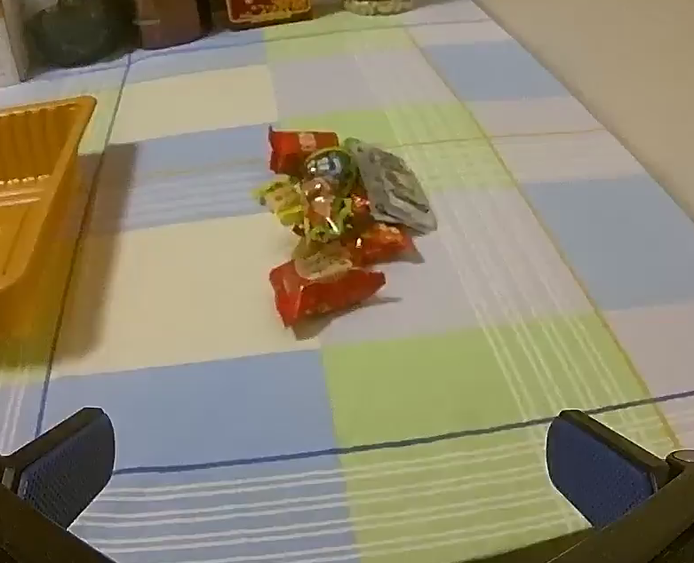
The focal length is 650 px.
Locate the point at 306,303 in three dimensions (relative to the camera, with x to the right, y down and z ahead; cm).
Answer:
(-2.4, 1.3, 39.4)

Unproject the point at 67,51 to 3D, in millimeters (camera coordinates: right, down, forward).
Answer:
(-349, -287, 746)

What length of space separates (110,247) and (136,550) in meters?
0.253

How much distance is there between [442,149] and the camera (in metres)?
0.553

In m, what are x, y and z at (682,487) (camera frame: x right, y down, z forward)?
(0.045, 0.028, 0.078)

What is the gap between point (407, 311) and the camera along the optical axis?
410 millimetres

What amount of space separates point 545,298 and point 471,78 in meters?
0.331

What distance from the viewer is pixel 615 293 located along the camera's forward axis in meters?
0.408

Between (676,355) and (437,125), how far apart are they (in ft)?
1.025

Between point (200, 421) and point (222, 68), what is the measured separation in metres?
0.481

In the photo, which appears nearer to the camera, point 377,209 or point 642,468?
point 642,468

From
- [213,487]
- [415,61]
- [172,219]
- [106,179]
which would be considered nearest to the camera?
[213,487]

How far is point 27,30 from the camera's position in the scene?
738mm

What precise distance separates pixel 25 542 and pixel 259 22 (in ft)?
2.671

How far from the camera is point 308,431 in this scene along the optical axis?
0.346m

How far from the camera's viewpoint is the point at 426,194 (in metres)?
0.505

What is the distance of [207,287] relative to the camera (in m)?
0.437

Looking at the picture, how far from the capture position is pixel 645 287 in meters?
0.409

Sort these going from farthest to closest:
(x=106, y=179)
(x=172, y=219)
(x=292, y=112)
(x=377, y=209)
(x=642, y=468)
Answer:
(x=292, y=112) → (x=106, y=179) → (x=172, y=219) → (x=377, y=209) → (x=642, y=468)

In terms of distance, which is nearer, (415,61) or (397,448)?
(397,448)

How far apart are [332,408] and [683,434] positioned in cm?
19.4

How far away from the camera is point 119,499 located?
1.037 ft
